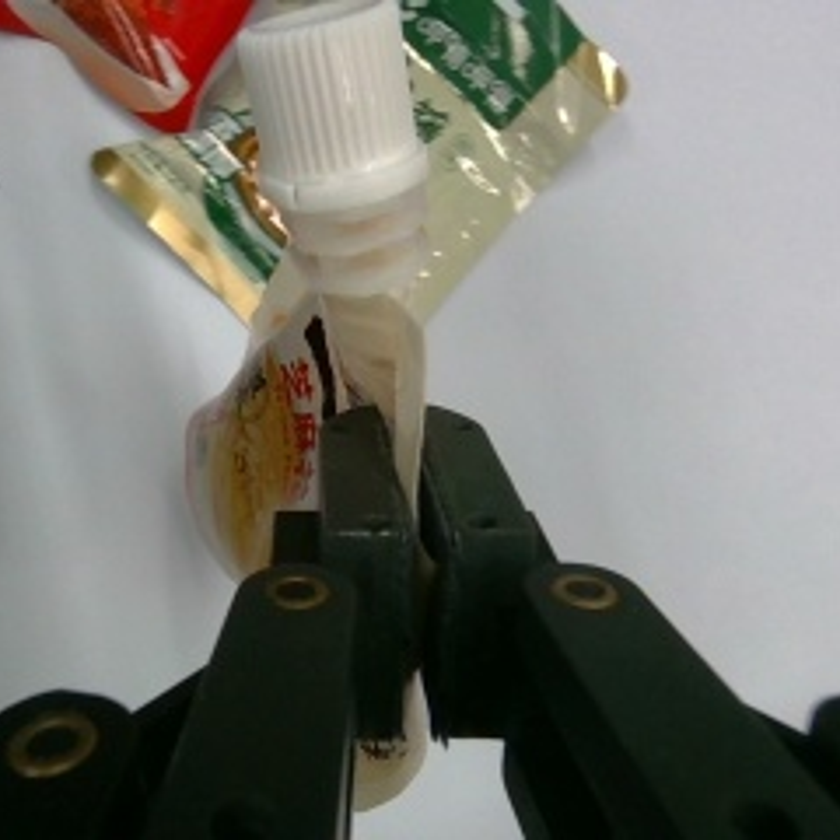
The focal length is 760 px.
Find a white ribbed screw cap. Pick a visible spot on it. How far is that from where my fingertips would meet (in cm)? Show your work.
Where the fingertips would meet: pixel (387, 463), depth ≈ 11.2 cm
White ribbed screw cap: pixel (320, 54), depth ≈ 8.1 cm
Ahead = object depth - fingertip depth = 8.1 - 11.2 = -3.1 cm
Right of the fingertips ≈ -1.0 cm
Down from the fingertips ≈ -4.6 cm
Straight-line distance = √(ahead² + right² + down²) = √((-3.1)² + (-1.0)² + (-4.6)²) = 5.6 cm
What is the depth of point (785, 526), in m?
0.31
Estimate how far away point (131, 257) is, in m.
0.27
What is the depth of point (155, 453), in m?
0.26
